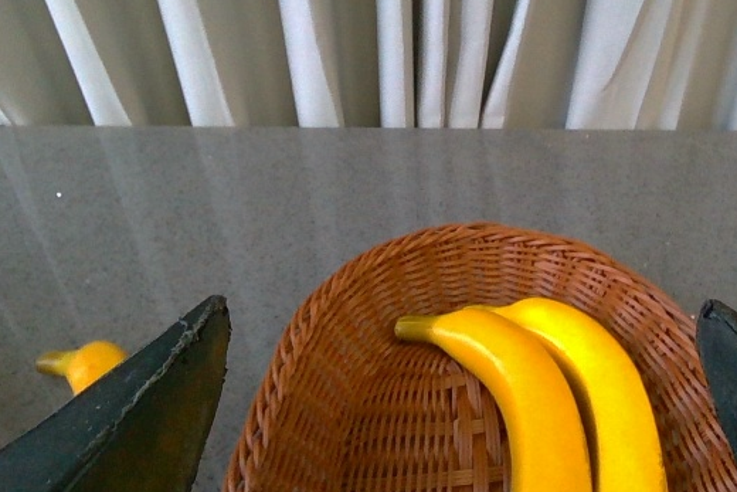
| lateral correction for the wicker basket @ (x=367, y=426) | 0.037 m left |
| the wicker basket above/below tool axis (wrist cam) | 0.212 m down |
